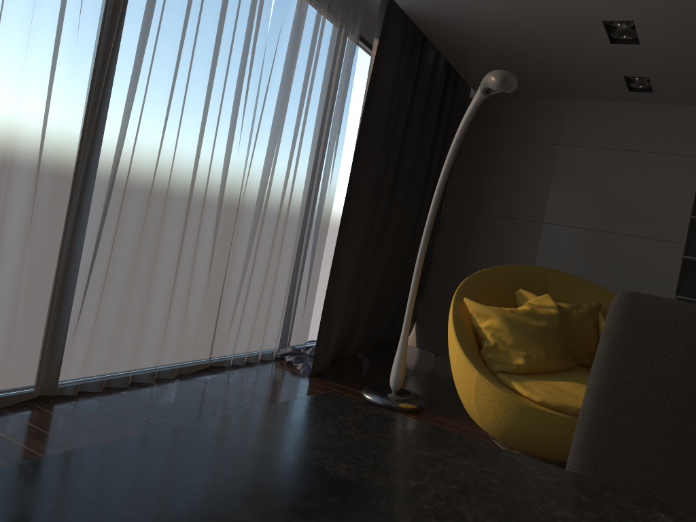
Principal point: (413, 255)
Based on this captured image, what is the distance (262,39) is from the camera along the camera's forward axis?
348 centimetres

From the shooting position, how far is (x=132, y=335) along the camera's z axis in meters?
2.97

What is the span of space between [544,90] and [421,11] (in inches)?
64.1

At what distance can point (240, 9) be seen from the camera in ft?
10.8

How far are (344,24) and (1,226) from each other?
8.85 feet

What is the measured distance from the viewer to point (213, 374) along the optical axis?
3.55 m

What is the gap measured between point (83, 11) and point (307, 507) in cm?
266

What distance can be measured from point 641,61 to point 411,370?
282 cm

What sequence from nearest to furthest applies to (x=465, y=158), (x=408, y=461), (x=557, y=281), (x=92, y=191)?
(x=408, y=461)
(x=92, y=191)
(x=557, y=281)
(x=465, y=158)

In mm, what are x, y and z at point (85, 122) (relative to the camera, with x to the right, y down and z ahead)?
(-1387, -563, 2531)

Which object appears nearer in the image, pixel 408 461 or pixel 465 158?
pixel 408 461

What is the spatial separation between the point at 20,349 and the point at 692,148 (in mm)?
4638

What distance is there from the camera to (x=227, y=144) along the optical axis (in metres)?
3.33

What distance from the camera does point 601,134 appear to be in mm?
5075

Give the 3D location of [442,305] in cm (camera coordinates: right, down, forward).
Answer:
(27, 49, 577)

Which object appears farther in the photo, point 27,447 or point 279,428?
point 27,447

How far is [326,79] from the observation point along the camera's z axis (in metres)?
4.12

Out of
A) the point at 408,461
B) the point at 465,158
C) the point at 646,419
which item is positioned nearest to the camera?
the point at 408,461

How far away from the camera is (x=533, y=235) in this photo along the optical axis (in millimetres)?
5283

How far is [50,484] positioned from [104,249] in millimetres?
2617

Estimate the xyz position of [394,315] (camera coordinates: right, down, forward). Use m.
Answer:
(-0.18, 0.55, 5.45)

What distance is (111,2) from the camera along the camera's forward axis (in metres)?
2.55

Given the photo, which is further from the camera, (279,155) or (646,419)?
(279,155)
